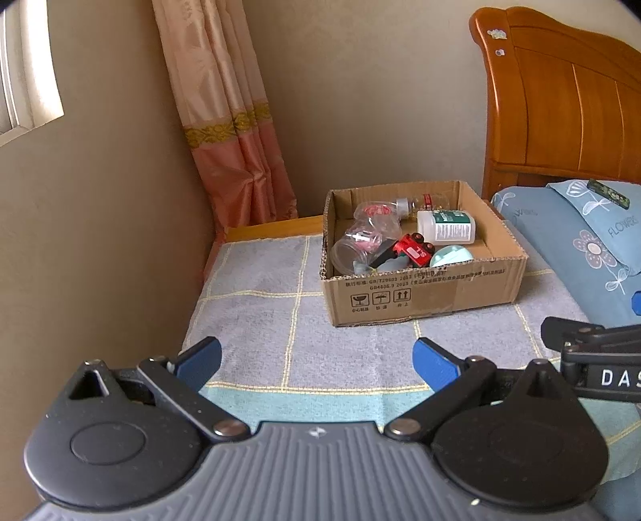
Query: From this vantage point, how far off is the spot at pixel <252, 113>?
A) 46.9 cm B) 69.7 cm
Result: B
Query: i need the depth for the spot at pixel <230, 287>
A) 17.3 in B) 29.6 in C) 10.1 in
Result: A
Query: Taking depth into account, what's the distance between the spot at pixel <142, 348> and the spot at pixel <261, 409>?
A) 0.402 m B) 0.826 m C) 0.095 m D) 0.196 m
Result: A
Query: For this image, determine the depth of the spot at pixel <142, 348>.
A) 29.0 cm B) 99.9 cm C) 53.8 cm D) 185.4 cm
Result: C
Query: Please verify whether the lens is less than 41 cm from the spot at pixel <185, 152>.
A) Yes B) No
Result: B
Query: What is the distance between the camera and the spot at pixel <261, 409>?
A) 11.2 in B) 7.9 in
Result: A
